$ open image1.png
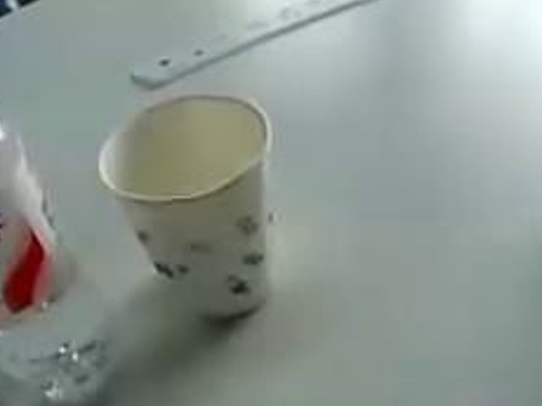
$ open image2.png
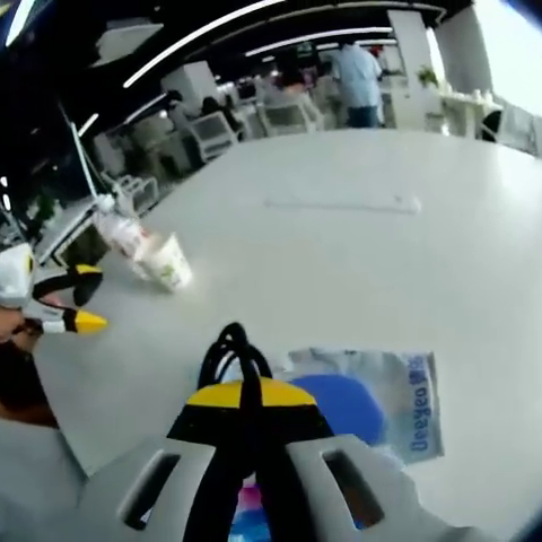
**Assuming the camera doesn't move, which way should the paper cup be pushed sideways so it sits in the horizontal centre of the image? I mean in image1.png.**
right

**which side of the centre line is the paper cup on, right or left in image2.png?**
left

